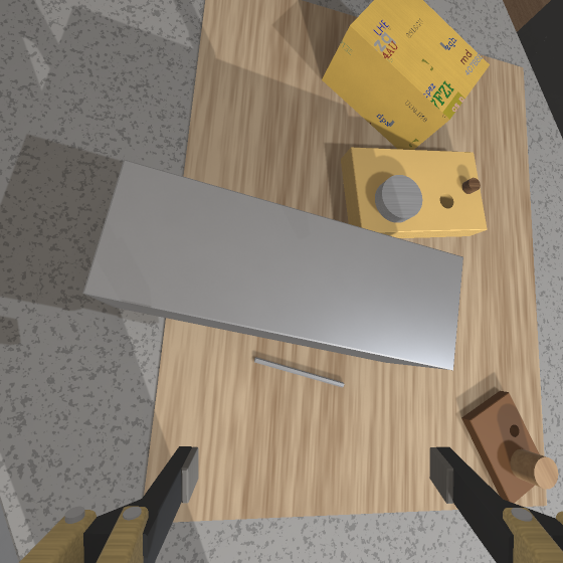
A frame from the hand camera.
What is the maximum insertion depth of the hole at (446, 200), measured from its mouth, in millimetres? 12
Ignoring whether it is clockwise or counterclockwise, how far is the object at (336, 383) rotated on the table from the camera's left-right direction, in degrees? 16
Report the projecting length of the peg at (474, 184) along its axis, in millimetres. 8
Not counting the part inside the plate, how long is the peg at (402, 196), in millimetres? 11
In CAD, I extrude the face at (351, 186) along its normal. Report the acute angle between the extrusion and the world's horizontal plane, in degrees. 1
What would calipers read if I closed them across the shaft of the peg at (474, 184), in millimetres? 11
